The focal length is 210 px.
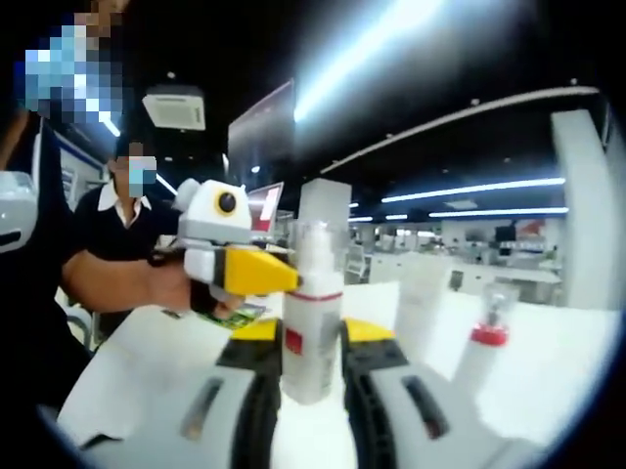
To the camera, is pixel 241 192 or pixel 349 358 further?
pixel 241 192

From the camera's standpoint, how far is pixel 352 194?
6236 millimetres

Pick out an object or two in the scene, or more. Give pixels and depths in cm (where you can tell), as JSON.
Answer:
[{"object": "bench", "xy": [548, 352]}, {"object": "red-collared bottle", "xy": [482, 352]}, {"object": "pale tube", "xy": [418, 314], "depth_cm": 17.2}]

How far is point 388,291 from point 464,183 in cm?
451.7

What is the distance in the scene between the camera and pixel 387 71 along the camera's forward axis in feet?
5.345

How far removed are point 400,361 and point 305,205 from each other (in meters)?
5.487

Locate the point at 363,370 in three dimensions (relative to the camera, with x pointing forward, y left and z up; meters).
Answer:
(0.063, -0.019, -0.053)

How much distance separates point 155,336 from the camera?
9.49 inches

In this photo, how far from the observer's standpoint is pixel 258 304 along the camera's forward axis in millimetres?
541

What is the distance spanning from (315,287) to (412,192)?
586.0 centimetres

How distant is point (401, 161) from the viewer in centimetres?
378.8

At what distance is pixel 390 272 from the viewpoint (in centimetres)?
280.6

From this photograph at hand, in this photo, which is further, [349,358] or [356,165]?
[356,165]

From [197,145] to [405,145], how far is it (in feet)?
13.256

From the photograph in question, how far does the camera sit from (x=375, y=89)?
197.5cm

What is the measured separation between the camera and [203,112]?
2.230 metres

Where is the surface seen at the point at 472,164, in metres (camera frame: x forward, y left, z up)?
(2.924, -3.125, 1.301)

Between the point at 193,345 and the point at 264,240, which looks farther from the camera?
the point at 264,240
